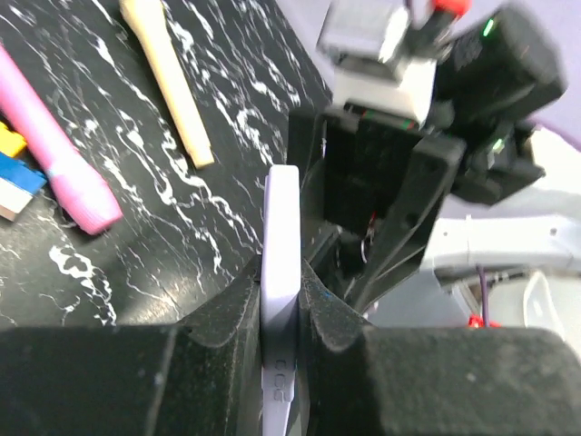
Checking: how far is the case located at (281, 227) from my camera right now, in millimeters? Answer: 121
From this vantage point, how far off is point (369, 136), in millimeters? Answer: 215
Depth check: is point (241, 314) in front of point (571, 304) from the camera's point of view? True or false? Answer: True
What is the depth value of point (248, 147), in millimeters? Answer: 529
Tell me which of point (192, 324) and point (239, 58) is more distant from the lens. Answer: point (239, 58)
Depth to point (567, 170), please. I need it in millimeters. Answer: 304
